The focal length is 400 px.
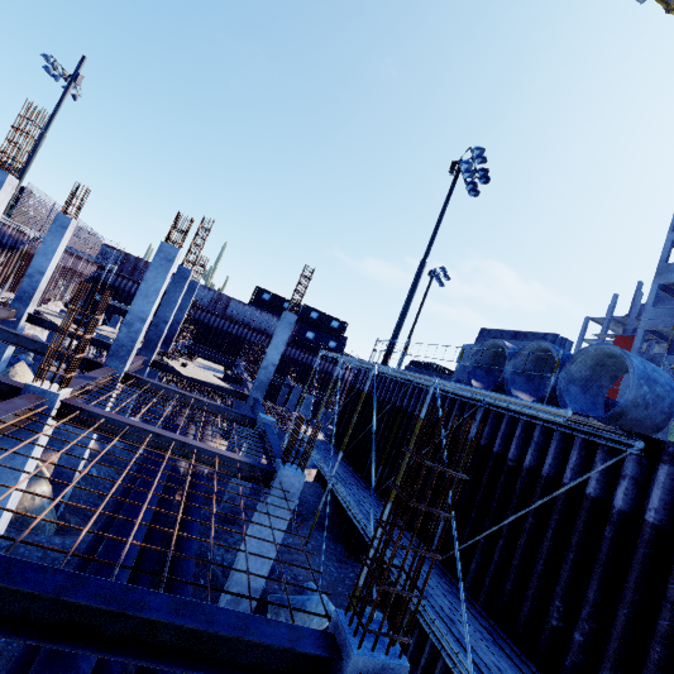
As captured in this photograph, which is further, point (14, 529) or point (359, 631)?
point (14, 529)

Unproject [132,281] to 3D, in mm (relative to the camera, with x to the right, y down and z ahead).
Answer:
(-20094, -5489, 39199)

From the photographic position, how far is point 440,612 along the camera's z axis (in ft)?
24.2

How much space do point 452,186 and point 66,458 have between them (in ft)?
63.9

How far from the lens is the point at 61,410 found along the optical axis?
7.56 m

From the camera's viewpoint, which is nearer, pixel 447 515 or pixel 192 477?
pixel 447 515

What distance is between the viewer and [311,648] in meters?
3.86

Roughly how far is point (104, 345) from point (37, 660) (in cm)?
1366

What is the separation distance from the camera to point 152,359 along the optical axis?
17.3 meters

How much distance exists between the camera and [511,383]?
10.7 m

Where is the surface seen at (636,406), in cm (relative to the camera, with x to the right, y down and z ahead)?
(558, 129, 767)

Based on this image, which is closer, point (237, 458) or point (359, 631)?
point (359, 631)

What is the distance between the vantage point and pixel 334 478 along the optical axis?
13130 mm

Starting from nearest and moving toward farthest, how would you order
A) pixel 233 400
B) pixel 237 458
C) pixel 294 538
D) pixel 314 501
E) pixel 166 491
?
pixel 237 458 < pixel 166 491 < pixel 294 538 < pixel 314 501 < pixel 233 400

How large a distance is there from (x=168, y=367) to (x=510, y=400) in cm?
1432

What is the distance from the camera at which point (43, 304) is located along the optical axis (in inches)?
1219

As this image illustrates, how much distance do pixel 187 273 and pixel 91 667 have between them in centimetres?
1430

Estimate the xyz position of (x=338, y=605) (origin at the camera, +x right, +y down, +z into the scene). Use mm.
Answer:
(17, 6815, 10650)

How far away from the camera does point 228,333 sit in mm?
41674

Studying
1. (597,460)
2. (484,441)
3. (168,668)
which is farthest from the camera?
(484,441)

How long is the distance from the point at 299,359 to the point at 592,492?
37731 mm

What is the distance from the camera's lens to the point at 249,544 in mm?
8472

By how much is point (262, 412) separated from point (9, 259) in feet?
67.4
